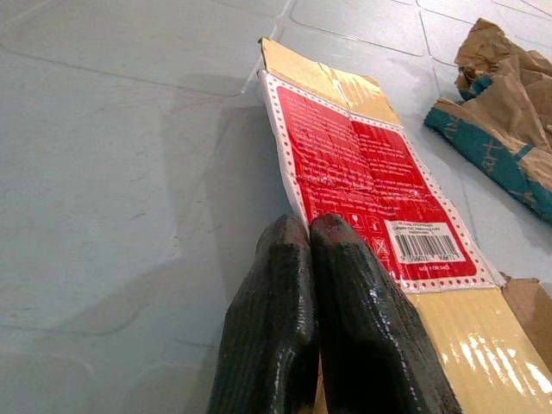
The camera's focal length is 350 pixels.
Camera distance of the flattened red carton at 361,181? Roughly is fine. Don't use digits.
Fourteen centimetres

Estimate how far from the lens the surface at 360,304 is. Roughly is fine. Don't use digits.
Six centimetres

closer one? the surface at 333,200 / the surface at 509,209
The surface at 333,200

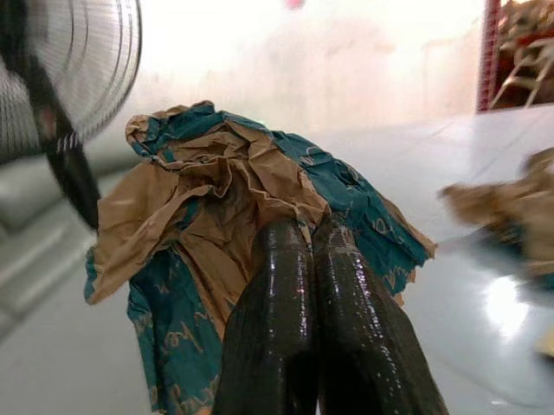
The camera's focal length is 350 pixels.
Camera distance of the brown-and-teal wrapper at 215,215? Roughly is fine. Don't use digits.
Thirteen centimetres

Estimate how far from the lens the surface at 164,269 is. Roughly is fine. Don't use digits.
Thirteen centimetres

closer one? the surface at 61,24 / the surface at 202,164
The surface at 202,164

